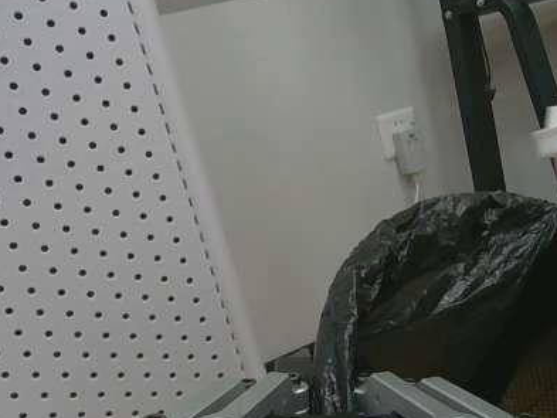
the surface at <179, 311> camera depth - 42 cm
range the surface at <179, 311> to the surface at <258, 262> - 60 cm
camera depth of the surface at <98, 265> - 39 cm
